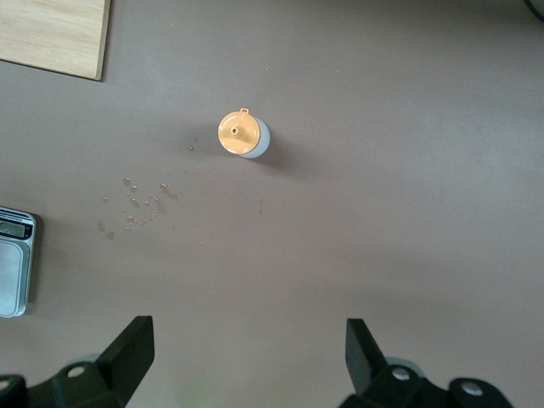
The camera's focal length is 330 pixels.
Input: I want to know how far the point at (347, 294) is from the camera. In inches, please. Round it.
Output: 24 inches
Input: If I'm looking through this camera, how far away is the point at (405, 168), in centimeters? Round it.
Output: 57 centimeters
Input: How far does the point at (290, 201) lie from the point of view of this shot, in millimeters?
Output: 588 millimeters
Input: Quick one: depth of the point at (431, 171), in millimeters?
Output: 572 millimeters
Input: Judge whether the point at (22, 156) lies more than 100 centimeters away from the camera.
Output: no
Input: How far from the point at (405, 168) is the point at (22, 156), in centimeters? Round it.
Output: 68 centimeters
